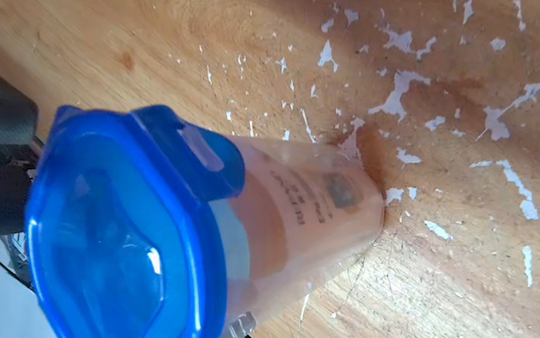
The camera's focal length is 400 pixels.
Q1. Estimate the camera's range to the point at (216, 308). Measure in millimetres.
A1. Approximately 99 millimetres

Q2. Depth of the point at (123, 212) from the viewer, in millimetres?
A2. Approximately 117 millimetres

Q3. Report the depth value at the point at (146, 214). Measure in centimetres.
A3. Approximately 10.9 centimetres

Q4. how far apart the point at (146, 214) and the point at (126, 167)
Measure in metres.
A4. Approximately 0.013 metres

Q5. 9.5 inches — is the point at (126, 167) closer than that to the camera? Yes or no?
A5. Yes

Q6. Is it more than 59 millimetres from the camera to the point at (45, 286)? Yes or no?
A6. Yes

